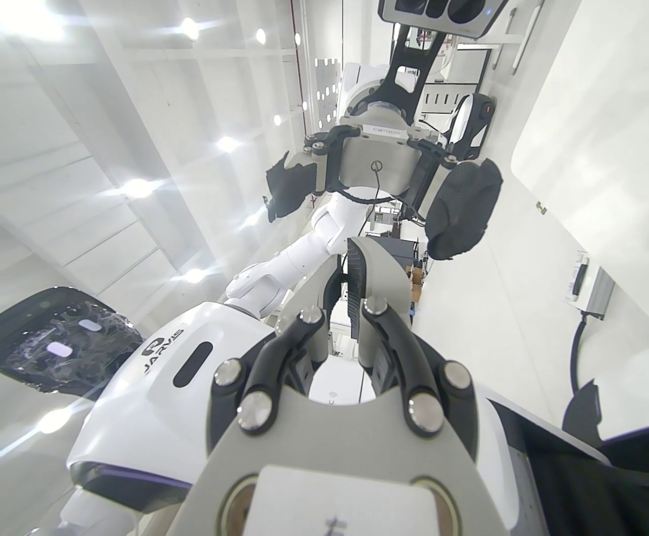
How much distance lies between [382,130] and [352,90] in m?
0.098

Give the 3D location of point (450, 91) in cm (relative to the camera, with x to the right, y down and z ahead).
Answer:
(137.2, -205.2, 290.4)

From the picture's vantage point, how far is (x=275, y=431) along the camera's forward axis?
0.184 feet

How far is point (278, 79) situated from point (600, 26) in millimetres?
6942

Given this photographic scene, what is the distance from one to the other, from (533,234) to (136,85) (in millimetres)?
5171

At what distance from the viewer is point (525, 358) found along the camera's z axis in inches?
54.77

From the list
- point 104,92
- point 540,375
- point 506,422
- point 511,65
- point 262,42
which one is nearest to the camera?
point 506,422

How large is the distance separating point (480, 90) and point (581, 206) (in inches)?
133.98

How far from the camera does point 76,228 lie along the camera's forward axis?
10.084 feet

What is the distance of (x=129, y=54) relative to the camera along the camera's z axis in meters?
3.149

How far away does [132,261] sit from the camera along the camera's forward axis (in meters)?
3.695

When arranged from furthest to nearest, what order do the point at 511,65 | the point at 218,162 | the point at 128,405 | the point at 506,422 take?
the point at 218,162 > the point at 511,65 > the point at 506,422 > the point at 128,405

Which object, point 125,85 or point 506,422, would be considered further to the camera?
point 125,85

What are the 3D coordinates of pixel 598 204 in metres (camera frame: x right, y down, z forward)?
(0.324, -0.059, 0.288)

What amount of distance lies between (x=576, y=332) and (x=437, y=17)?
147.1cm

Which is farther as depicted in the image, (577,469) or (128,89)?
(128,89)

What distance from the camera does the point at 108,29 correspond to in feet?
9.612

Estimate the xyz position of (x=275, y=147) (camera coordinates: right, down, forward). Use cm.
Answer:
(-182.1, -271.6, 595.1)

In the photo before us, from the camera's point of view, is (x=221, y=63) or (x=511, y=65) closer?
(x=511, y=65)

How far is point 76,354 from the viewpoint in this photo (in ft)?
1.340

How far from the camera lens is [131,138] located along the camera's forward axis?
3.434m

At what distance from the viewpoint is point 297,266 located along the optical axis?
0.538 metres
